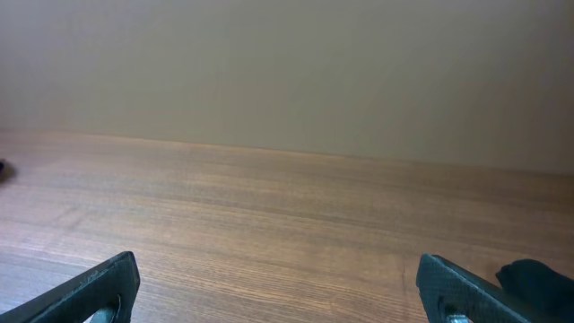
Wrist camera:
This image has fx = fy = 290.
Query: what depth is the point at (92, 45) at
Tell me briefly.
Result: I'd estimate 617 millimeters.
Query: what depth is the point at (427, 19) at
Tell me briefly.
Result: I'd estimate 473 millimeters.
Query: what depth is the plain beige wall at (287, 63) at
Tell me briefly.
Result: I'd estimate 552 millimeters.
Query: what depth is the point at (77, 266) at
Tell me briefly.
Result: I'd estimate 338 millimeters.
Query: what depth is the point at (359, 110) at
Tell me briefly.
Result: I'd estimate 565 millimeters.
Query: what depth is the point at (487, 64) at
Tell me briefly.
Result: I'd estimate 484 millimeters.
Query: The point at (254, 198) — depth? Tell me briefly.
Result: It's roughly 469 millimeters from the lens.
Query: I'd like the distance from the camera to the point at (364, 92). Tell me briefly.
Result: I'd estimate 547 millimeters.
